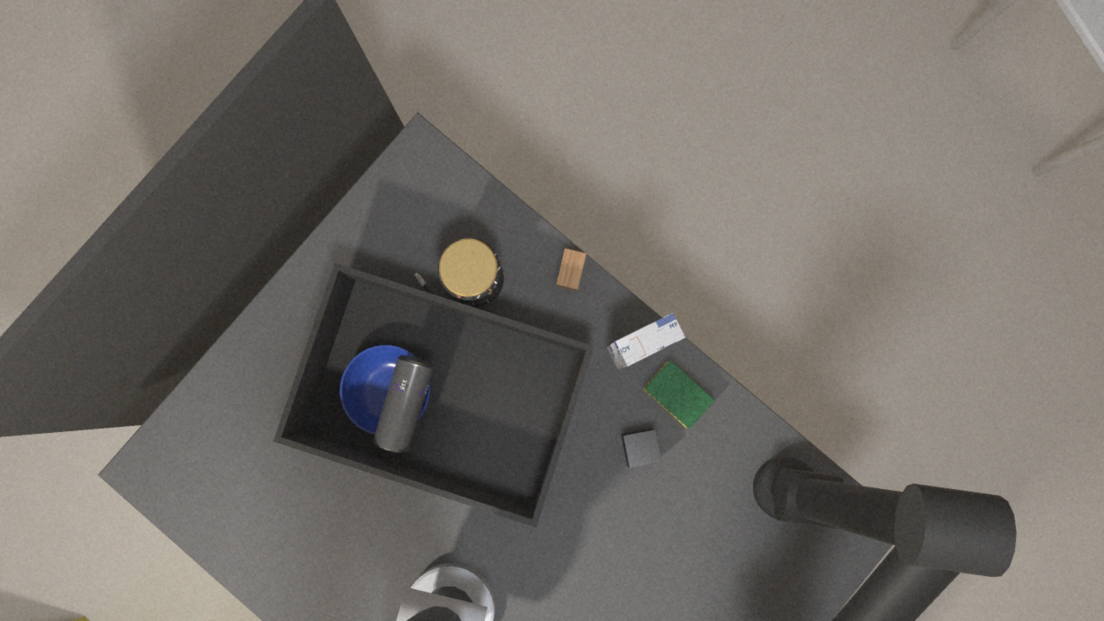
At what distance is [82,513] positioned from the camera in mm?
2286

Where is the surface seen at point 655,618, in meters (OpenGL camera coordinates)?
(0.152, -0.456, -1.390)

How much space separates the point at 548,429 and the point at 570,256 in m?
0.260

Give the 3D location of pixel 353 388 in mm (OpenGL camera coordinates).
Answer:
(-296, -116, -1398)

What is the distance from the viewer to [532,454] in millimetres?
1407

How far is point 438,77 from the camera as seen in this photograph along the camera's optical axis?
93.80 inches

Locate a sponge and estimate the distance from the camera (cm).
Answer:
(679, 394), 138.8 cm

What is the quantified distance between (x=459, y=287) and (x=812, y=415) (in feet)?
4.295

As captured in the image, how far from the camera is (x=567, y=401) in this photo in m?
1.414

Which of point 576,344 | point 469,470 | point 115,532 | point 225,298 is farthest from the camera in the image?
point 115,532

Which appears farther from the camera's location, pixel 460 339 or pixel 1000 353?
pixel 1000 353

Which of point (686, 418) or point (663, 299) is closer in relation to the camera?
point (686, 418)

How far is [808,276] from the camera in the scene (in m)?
2.343

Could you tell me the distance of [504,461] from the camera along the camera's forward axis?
55.34 inches

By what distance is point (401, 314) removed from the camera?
142.4 centimetres

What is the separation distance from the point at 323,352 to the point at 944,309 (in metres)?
1.626

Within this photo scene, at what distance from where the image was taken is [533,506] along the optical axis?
4.594 ft

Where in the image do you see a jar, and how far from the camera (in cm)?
(471, 272), 129.7 cm

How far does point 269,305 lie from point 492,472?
42.1 cm
